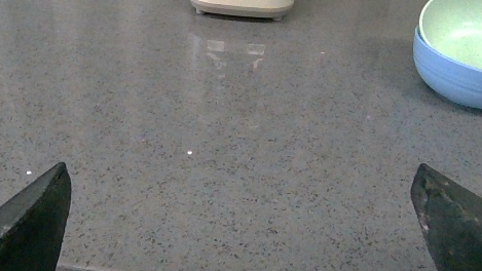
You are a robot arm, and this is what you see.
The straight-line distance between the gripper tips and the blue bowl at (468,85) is 355 mm.
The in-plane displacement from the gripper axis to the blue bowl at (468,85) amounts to 235 mm to the right and 109 mm down.
